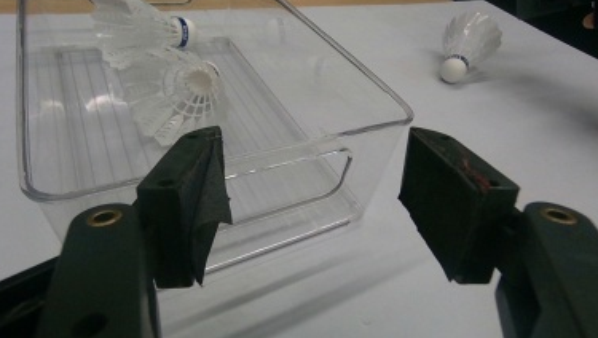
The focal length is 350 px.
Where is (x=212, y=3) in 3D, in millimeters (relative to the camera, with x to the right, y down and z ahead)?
(-85, -162, 342)

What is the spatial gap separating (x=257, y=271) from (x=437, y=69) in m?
0.334

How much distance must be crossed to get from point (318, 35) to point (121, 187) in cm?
16.3

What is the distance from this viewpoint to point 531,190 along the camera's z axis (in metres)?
0.267

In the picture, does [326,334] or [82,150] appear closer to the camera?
[326,334]

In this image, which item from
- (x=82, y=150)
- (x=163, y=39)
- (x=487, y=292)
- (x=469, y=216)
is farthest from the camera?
(x=163, y=39)

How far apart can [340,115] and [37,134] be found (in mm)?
160

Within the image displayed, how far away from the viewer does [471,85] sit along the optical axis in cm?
38.6

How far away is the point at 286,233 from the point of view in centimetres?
18.1

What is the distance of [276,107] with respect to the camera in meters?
0.287

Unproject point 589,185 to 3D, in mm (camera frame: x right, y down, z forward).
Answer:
(242, 14, 286)

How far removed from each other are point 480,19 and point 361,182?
1.020 ft

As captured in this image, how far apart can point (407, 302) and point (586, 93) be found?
41.6cm

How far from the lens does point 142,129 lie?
0.748 feet

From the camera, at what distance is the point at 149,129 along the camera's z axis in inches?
9.03

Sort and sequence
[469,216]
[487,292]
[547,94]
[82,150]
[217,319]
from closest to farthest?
[469,216] → [217,319] → [487,292] → [82,150] → [547,94]

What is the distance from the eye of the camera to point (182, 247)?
78mm

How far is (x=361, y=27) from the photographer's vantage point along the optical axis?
0.453 metres

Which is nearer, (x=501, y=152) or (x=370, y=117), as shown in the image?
(x=370, y=117)

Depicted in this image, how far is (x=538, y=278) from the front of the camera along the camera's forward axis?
0.202 ft

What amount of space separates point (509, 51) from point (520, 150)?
25.4 cm

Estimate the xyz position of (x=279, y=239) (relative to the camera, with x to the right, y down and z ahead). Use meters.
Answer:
(-0.010, 0.037, 0.182)

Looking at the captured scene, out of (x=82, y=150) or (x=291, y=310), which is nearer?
(x=291, y=310)
